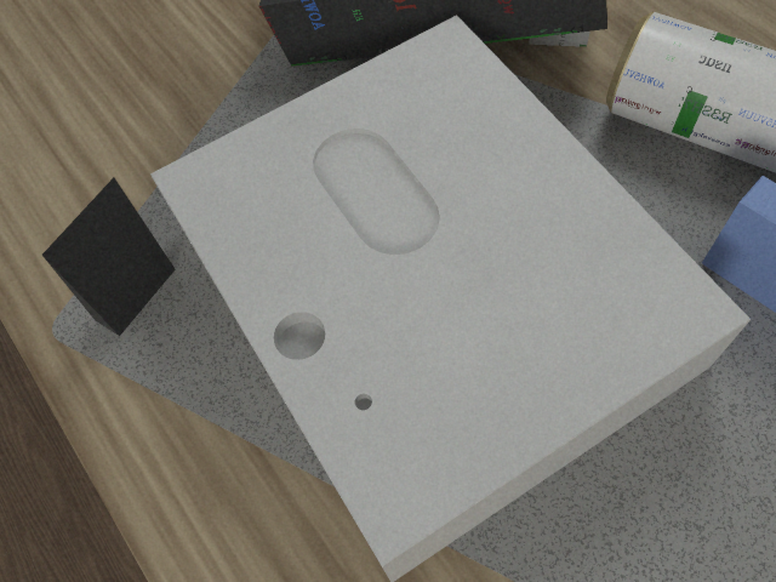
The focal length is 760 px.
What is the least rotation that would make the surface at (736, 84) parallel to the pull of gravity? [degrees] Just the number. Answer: 59
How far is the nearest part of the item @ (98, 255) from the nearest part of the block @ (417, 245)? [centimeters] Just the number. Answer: 1.3
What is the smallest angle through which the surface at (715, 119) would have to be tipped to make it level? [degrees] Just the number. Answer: 71
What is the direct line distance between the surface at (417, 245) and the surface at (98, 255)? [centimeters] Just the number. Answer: 13.9
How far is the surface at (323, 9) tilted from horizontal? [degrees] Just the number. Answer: 90
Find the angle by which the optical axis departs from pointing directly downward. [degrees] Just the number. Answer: 27
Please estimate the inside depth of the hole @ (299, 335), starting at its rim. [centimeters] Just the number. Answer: 1.0
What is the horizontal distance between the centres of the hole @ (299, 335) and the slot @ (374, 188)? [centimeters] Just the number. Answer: 7.7
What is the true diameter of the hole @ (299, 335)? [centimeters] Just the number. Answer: 2.1
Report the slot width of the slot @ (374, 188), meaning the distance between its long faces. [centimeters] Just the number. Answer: 3.7
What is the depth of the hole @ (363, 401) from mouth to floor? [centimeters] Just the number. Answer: 0.6
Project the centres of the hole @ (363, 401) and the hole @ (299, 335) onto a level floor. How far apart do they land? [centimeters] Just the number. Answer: 3.9
